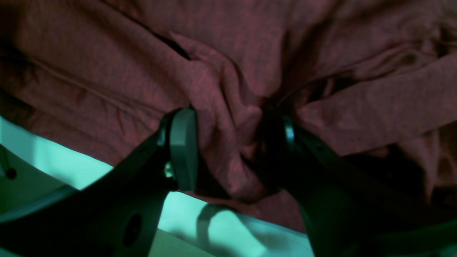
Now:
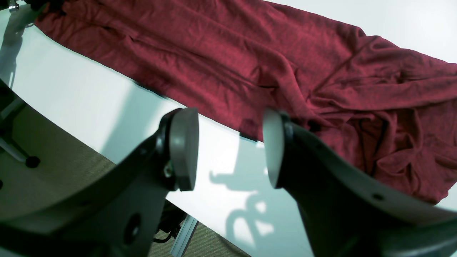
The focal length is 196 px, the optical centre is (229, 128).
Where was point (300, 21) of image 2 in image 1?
out of view
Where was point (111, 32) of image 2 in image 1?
out of view
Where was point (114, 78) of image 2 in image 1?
out of view
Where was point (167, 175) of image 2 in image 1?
on the gripper
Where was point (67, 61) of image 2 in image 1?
out of view
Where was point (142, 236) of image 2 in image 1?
on the gripper
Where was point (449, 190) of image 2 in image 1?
out of view
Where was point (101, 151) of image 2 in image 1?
out of view
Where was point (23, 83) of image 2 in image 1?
out of view
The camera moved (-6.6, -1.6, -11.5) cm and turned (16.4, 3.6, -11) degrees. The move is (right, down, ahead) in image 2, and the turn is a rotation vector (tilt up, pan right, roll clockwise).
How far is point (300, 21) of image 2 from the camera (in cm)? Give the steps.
Match in image 1: out of view, so can't triangulate
Estimated depth ≈ 26.0 cm
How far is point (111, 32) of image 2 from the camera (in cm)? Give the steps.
Match in image 1: out of view, so can't triangulate
Estimated depth ≈ 30.2 cm
